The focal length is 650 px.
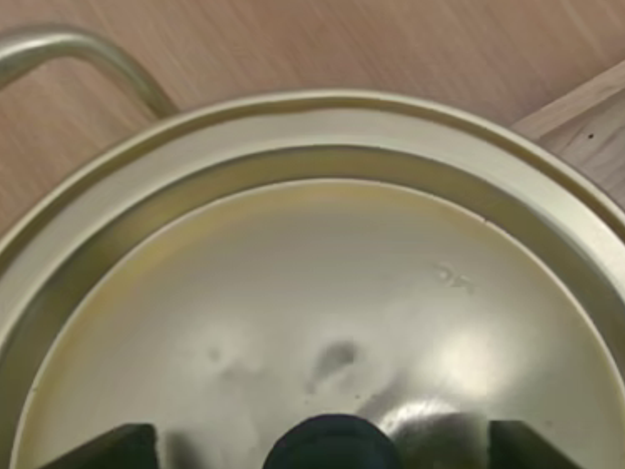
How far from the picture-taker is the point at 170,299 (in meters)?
0.143

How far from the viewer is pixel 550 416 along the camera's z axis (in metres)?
0.134

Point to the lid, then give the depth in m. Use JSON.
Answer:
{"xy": [330, 269], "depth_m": 0.144}

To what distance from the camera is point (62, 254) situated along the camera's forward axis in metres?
0.141

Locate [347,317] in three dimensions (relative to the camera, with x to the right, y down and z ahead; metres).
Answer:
(0.008, 0.018, 0.141)

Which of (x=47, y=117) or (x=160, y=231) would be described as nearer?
(x=160, y=231)

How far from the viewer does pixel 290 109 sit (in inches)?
5.82

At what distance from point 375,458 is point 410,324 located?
0.120 feet

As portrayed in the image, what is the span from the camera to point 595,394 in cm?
13.4

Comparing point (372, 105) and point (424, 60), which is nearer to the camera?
point (372, 105)

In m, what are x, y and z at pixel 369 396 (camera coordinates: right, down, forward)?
(0.012, 0.034, 0.135)

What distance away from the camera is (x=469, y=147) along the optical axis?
14.5 centimetres

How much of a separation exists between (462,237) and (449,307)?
0.054ft

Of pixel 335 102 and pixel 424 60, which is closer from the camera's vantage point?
pixel 335 102

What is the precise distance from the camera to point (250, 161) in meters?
0.147

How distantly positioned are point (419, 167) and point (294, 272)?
0.037m

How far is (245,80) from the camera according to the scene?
23.7 centimetres
